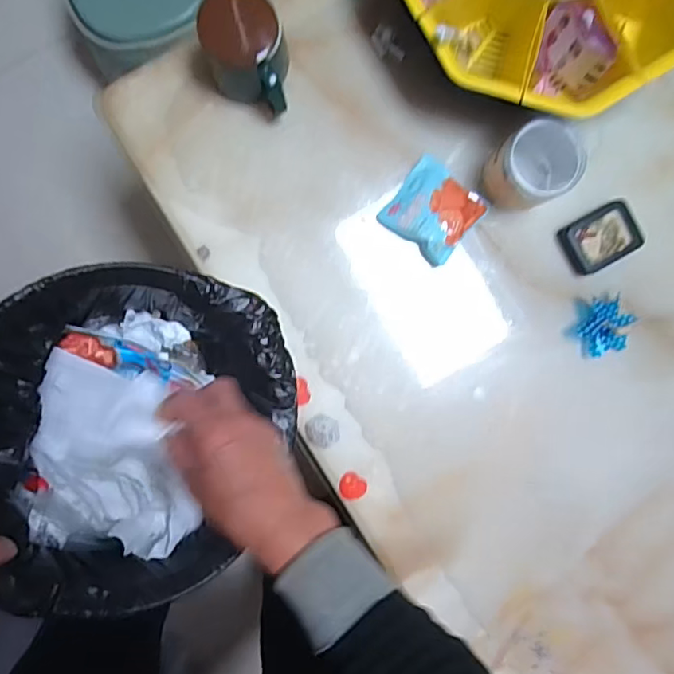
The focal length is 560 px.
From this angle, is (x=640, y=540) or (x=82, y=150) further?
(x=82, y=150)

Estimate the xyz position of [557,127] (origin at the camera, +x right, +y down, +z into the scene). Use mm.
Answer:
(243, -231, 620)

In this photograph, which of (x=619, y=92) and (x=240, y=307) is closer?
(x=240, y=307)

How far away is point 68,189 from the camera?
1176 mm

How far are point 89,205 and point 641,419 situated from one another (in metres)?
1.087

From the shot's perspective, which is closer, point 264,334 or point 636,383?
point 264,334

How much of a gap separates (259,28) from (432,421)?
0.480m

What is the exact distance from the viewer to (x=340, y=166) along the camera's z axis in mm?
678

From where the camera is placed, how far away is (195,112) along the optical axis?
0.661 m

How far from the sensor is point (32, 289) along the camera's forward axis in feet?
1.352

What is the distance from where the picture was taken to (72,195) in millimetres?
1174

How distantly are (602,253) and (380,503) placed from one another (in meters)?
0.409

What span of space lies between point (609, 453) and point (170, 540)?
540 millimetres

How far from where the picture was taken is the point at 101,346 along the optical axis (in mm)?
499

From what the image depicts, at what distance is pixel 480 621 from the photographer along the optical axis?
710 millimetres

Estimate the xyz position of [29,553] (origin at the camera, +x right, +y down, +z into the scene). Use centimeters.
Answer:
(-23.2, 16.3, 42.5)

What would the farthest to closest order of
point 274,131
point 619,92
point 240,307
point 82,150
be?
point 82,150
point 274,131
point 619,92
point 240,307

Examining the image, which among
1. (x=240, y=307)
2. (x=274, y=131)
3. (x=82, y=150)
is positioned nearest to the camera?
(x=240, y=307)

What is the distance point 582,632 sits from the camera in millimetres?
733

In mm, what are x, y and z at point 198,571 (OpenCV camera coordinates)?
(-114, 193, 462)

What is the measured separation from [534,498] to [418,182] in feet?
1.381

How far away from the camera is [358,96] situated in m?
0.679

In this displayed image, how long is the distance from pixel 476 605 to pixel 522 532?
0.108 metres
